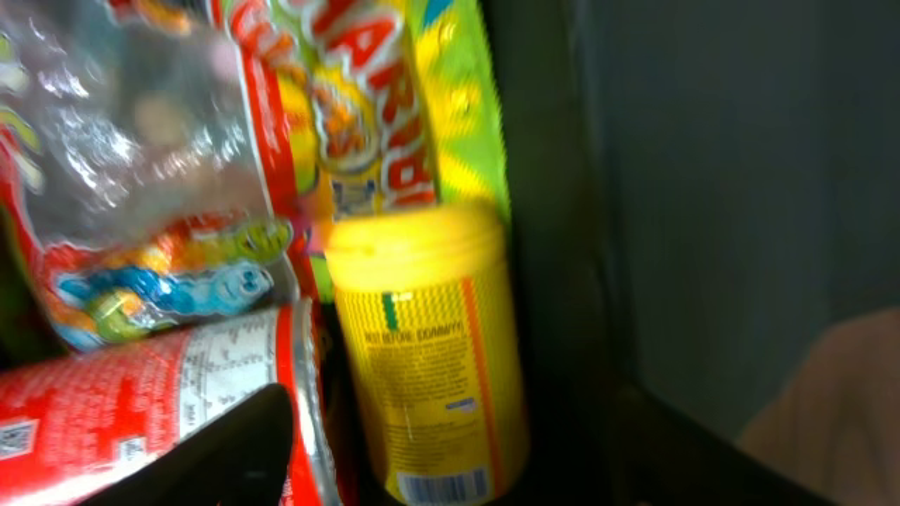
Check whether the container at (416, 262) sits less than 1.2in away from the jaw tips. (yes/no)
no
